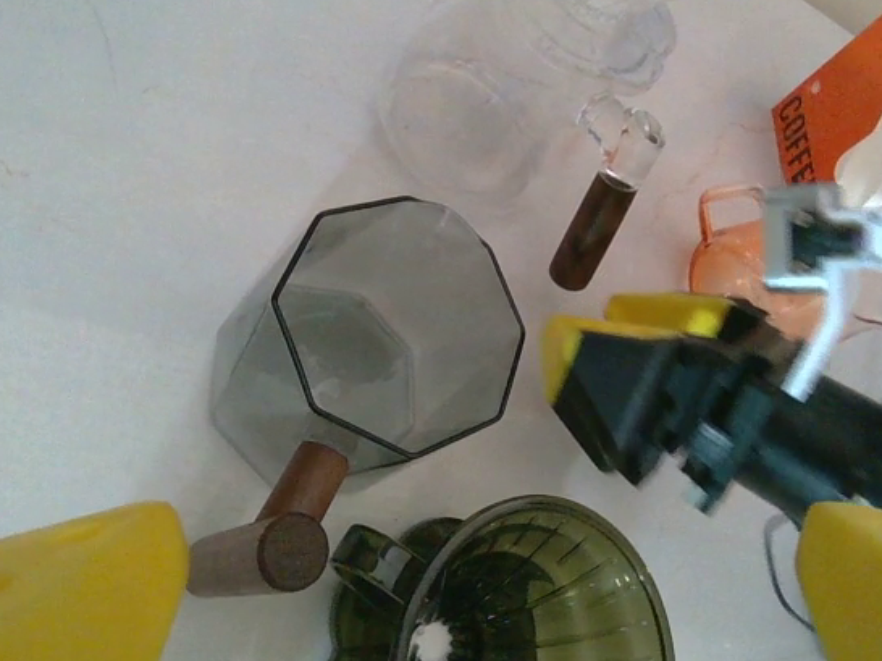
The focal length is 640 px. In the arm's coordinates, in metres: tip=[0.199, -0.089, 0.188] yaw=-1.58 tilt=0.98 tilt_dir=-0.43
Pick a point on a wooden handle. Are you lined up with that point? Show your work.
Wooden handle: at (310, 480)
Going straight down, the gripper lands at: (316, 552)
Gap right in the image ≈ 0.000 m
Gap up in the image ≈ 0.019 m
Image right, in the arm's axes = (cos(yaw), sin(yaw)) = (cos(-1.58), sin(-1.58)) = (-0.009, -1.000)
Image up, in the arm's axes = (-sin(yaw), cos(yaw)) = (1.000, -0.009)
Move = gap right × image right + gap up × image up = 0.000 × (-0.009, -1.000) + 0.019 × (1.000, -0.009) = (0.019, 0.000) m
Target = tip + move = (0.199, -0.089) + (0.019, 0.000) = (0.218, -0.089) m
Distance to move = √(0.019² + 0.000²) = 0.019 m
Lined up (within 0.02 m)? 0.019 < 0.02, so yes
